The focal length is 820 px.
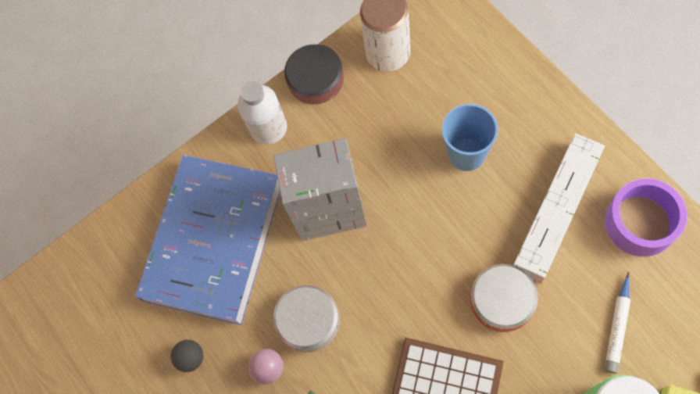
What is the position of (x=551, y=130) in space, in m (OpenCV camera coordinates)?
(0.284, -0.094, 1.162)

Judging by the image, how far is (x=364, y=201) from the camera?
3.783 ft

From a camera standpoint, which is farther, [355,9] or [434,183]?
[355,9]

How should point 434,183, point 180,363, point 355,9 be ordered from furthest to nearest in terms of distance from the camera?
point 355,9, point 434,183, point 180,363

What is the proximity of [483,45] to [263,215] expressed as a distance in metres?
0.41

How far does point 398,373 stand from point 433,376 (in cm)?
4.6

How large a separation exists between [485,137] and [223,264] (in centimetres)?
39.8

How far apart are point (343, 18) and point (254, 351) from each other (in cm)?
128.2

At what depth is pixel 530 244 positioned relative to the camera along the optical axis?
107.2 cm

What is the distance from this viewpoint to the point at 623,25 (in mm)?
2098

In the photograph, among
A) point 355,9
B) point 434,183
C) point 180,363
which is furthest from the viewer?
point 355,9

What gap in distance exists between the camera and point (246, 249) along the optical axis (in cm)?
111.0

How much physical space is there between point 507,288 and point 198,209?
1.415 feet

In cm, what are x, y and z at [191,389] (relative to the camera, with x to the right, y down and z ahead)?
(-21.1, 25.6, 109.0)

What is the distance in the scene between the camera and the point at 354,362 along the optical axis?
108.2cm

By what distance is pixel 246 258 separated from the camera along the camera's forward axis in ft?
3.63

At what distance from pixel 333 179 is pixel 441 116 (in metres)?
0.27

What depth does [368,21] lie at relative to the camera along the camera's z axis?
1106mm

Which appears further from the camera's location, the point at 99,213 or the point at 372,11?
the point at 99,213

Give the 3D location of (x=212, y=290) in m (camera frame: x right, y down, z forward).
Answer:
(-0.184, 0.125, 1.096)

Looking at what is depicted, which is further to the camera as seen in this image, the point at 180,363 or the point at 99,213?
the point at 99,213

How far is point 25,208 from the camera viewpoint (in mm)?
2086

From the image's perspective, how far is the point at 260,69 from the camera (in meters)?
2.15
